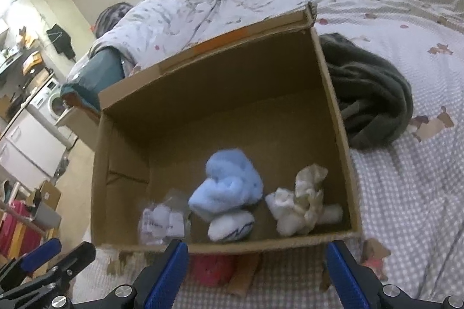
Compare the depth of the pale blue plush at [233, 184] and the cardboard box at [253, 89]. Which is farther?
the cardboard box
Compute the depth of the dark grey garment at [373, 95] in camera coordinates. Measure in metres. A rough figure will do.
approximately 0.24 metres
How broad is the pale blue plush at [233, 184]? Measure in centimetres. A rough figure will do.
approximately 7 centimetres
